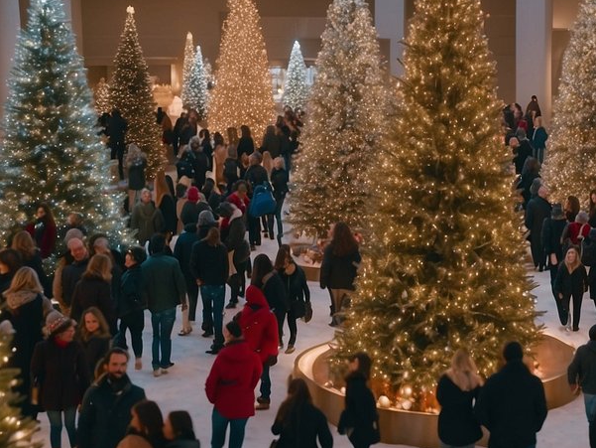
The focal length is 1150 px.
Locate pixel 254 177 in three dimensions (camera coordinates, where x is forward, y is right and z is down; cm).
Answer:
(1982, -73, -79)

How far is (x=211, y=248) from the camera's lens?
13.6 m

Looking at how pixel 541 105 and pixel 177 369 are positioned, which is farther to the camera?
pixel 541 105

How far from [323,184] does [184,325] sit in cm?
509

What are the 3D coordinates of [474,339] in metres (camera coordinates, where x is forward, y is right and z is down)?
(10.77, 1.67, 1.09)

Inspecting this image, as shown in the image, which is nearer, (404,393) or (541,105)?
(404,393)

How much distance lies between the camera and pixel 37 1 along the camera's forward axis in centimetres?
1755

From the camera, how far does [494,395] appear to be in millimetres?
8181

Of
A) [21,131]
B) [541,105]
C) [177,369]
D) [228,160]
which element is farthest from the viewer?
[541,105]

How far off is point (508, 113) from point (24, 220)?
16443mm

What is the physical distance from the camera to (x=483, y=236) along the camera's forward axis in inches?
432

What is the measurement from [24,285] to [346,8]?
11.0m

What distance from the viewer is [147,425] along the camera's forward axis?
7.44 metres

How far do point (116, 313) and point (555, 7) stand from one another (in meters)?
29.0

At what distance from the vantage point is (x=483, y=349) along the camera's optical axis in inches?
424

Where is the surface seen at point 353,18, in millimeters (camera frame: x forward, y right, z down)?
(19920, 964, -3531)

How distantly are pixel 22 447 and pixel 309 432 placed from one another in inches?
75.6

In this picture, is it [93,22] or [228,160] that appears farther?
[93,22]

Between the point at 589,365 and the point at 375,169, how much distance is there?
10.9ft

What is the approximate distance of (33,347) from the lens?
10503 millimetres

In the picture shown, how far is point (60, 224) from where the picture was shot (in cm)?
1692

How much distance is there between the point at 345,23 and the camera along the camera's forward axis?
19.9m

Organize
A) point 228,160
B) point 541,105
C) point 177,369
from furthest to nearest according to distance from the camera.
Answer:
point 541,105 → point 228,160 → point 177,369
